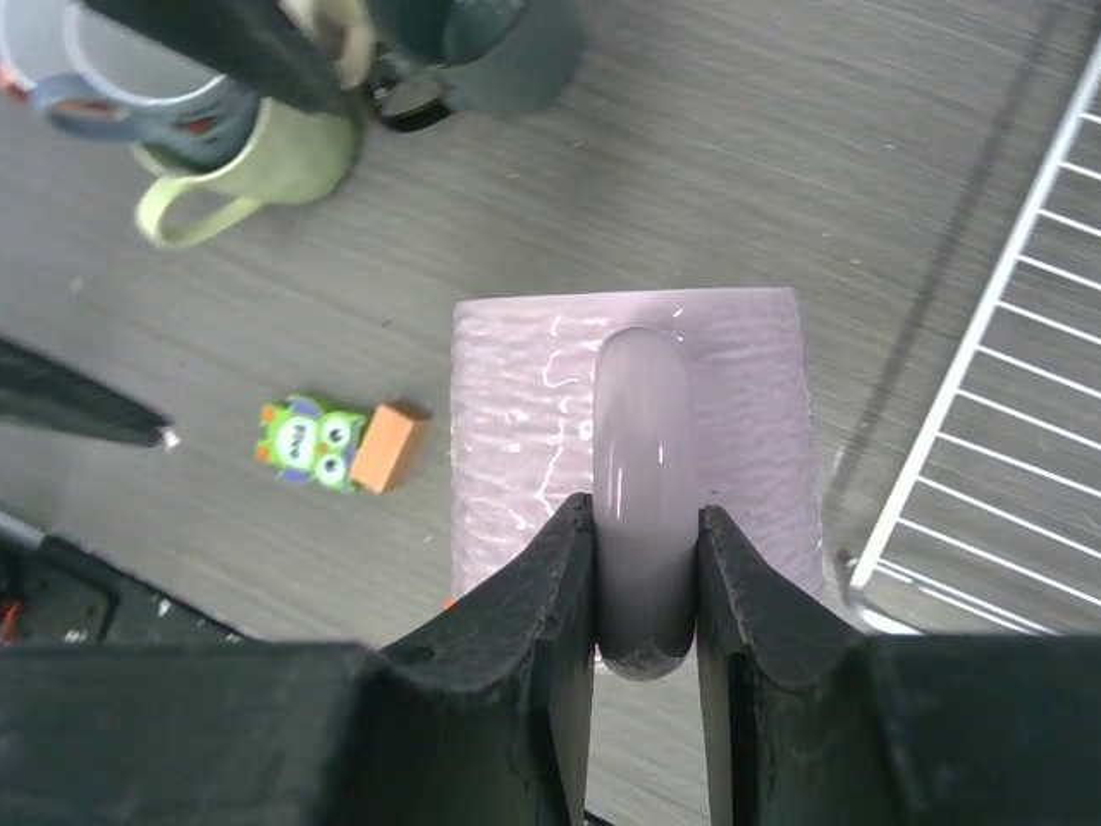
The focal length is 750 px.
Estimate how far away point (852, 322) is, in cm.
41.5
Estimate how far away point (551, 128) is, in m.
0.433
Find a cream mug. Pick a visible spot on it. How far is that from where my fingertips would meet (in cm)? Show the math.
Where the fingertips would meet: pixel (646, 512), depth ≈ 14.9 cm
Cream mug: pixel (293, 162), depth ≈ 40.4 cm
Ahead = object depth - fingertip depth = 40.4 - 14.9 = 25.5 cm
Right of the fingertips ≈ -19.8 cm
Down from the fingertips ≈ -16.0 cm
Distance = √(ahead² + right² + down²) = √(25.5² + (-19.8)² + (-16.0)²) = 36.0 cm
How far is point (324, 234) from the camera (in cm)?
46.1
